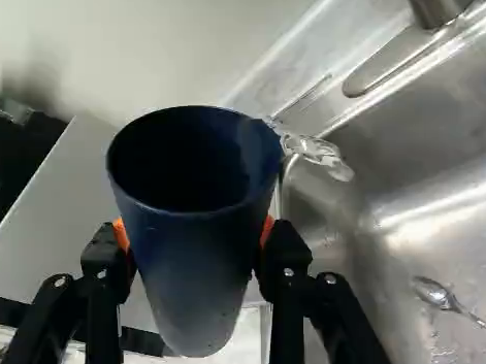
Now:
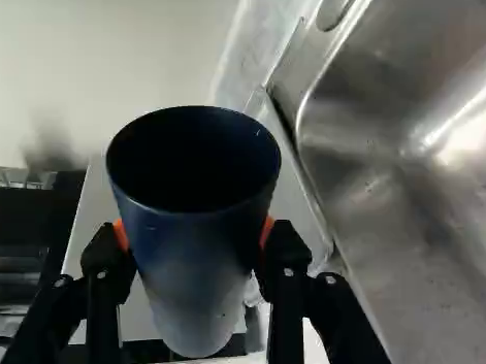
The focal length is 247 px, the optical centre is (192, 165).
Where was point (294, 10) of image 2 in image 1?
[327, 64]
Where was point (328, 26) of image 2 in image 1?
[351, 93]
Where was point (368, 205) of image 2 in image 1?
[321, 258]
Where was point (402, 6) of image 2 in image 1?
[417, 105]
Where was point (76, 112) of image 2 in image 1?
[82, 61]
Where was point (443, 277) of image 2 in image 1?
hidden
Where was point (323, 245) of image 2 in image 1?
hidden
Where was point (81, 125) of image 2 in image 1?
[80, 75]
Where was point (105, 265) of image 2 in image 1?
on the gripper
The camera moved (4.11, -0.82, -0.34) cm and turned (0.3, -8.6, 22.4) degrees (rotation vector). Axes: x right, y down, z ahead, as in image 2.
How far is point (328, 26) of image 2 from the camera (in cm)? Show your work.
Same point in image 1: (351, 93)
Lens distortion: small
With the camera's turn undone = (351, 93) rotated by (-0.3, 8.6, -22.4) degrees = (362, 18)
Parallax in x = 362 - 328 = 34 px
Pixels from centre = 362 - 192 = 170 px
Depth = (focal length · move right - pixels from centre · move ahead) / parallax = (247 · 4.11 - 170 · (-0.34)) / 34 = (1015.17 - (-57.8)) / 34 = 1072.97 / 34 = 31.6 cm
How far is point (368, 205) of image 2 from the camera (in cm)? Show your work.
Same point in image 1: (321, 258)
Lens distortion: small
With the camera's turn undone = (321, 258) rotated by (-0.3, 8.6, -22.4) degrees = (402, 200)
Parallax in x = 402 - 368 = 34 px
Pixels from centre = 402 - 192 = 210 px
Depth = (focal length · move right - pixels from centre · move ahead) / parallax = (247 · 4.11 - 210 · (-0.34)) / 34 = (1015.17 - (-71.4)) / 34 = 1086.57 / 34 = 32.0 cm
